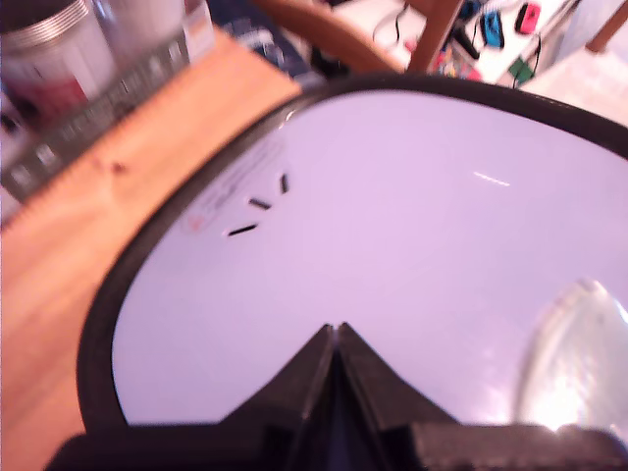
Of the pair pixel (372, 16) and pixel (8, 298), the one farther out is pixel (372, 16).
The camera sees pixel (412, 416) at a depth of 8 centimetres.
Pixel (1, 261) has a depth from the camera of 37 centimetres.
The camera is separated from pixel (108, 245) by 39 centimetres.
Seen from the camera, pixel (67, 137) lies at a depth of 39 centimetres.
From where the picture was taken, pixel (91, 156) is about 42 centimetres away.
